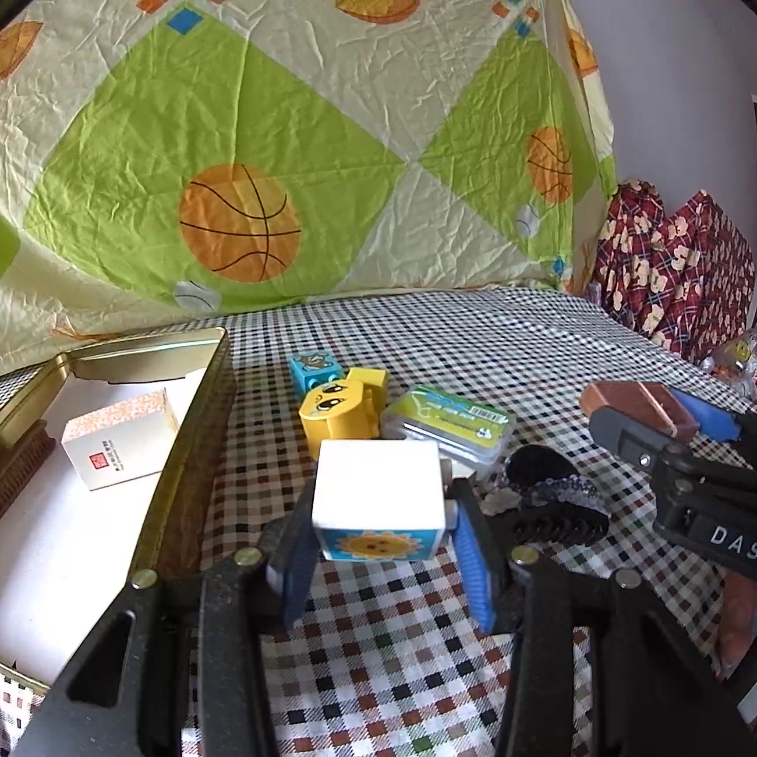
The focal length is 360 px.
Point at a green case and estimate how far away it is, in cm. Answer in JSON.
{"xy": [449, 423], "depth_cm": 21.7}
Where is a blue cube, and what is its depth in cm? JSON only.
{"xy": [315, 370], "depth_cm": 26.1}
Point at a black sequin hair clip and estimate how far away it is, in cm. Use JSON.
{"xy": [554, 501], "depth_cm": 15.7}
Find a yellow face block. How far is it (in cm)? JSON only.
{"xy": [335, 414], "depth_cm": 19.2}
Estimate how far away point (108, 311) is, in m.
0.365
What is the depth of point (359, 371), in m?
0.265
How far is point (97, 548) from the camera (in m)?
0.133
